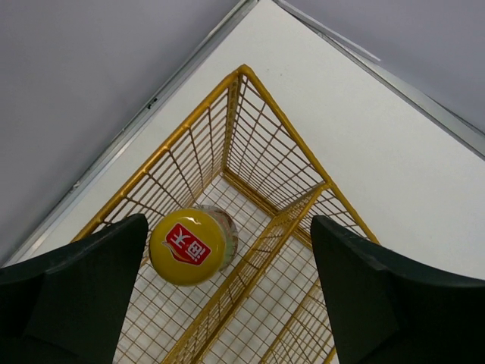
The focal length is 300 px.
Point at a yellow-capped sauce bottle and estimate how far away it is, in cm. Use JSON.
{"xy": [192, 246], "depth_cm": 12.4}
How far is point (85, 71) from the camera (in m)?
0.27
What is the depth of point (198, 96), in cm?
38.3
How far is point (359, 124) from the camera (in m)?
0.39
